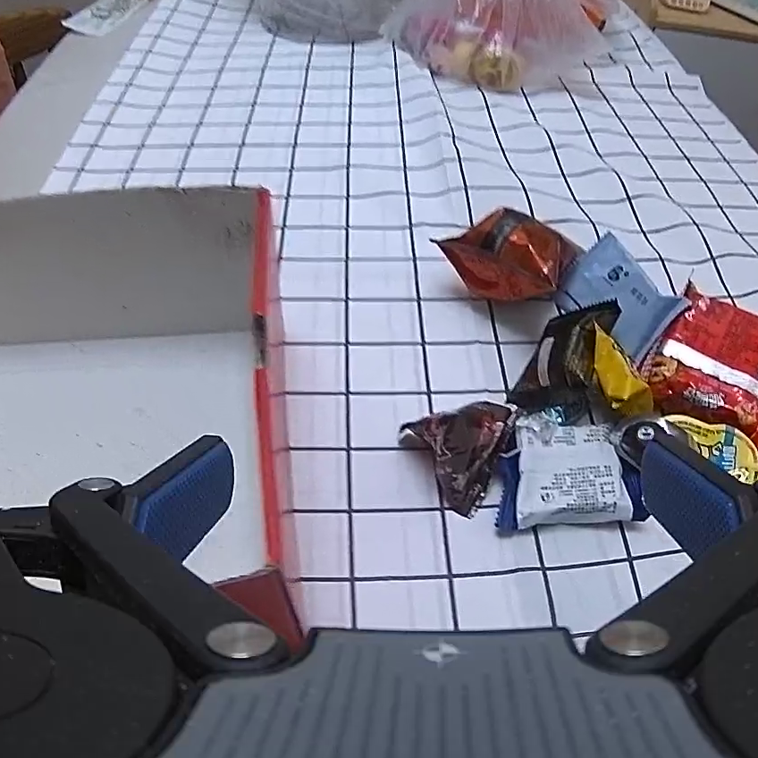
[request] Not the length, the width: how wide is the packet near column 508, row 254?
[reply] About 64 mm across.
[request] Tell me how far into the scene the white cardboard box near column 16, row 350 sits, measured from the camera.
[reply] The depth is 368 mm.
